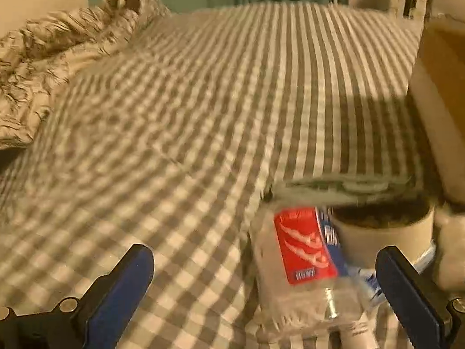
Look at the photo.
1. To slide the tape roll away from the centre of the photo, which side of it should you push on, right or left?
Left
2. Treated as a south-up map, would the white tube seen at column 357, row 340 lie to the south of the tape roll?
No
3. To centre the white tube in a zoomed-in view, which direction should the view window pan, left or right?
Right
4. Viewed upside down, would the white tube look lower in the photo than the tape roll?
No
